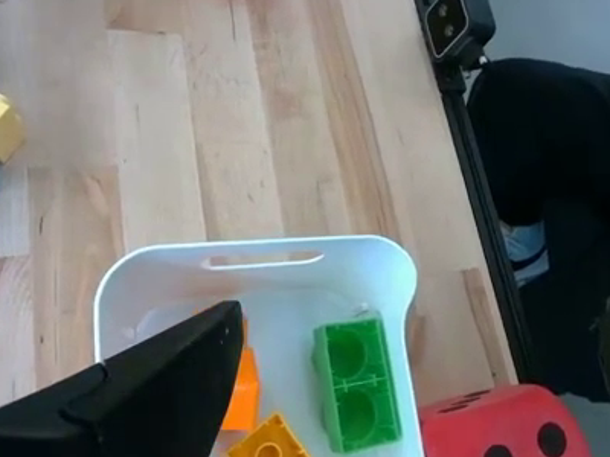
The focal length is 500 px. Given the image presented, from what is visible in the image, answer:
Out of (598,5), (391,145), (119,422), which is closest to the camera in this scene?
(119,422)

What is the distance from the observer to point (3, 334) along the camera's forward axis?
0.848 feet

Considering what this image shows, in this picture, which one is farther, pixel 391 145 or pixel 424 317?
pixel 391 145

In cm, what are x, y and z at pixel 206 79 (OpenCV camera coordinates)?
(-6.2, -9.6, 33.0)

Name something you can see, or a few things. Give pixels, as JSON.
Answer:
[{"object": "white tray", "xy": [264, 265]}]

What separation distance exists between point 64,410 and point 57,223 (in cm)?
23.9

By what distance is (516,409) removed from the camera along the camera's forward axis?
0.745 feet

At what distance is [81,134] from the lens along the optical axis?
0.299 meters

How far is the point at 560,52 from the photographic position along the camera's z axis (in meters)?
1.773

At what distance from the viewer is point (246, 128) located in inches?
12.82

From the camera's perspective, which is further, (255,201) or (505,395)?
(255,201)

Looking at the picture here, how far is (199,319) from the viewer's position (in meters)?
0.097

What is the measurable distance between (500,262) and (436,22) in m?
0.189

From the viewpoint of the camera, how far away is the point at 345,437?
242 millimetres

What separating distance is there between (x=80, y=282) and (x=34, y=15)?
165 millimetres

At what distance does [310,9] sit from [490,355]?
0.919 feet

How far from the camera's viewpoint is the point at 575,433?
0.737ft

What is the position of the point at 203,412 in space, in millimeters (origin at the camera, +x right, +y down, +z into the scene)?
(-18, 32, 90)
